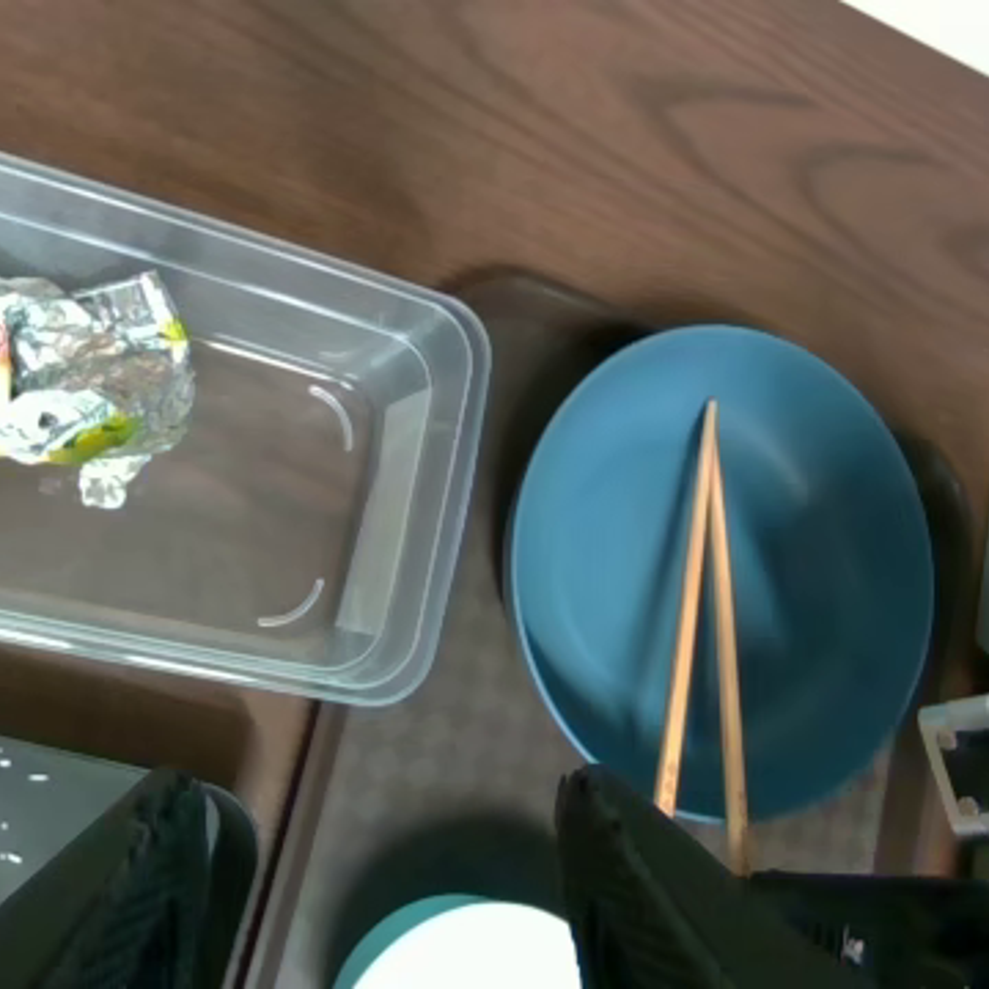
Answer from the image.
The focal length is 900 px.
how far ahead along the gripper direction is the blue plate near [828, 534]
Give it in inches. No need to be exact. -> 11 inches from the fingertips.
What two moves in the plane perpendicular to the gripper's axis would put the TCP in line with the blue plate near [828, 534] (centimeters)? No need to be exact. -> It's 21 centimeters right and 12 centimeters down.
